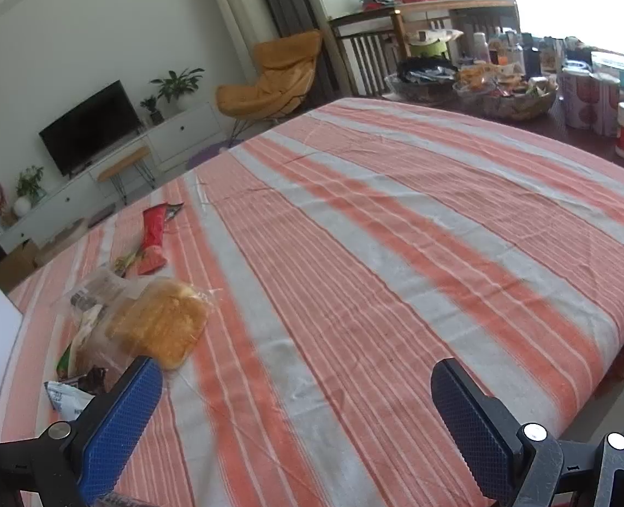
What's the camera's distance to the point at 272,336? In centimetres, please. 25.1 centimeters
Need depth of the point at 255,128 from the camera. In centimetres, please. 244.6 centimeters
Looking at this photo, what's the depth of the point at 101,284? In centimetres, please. 32.7 centimeters
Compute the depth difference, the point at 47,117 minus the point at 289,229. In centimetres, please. 171.5 centimeters
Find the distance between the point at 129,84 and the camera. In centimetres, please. 231.8 centimeters
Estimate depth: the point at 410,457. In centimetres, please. 15.2 centimeters
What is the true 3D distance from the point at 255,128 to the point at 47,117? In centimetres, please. 189.2 centimeters
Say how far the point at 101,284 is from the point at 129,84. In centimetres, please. 281.6 centimeters
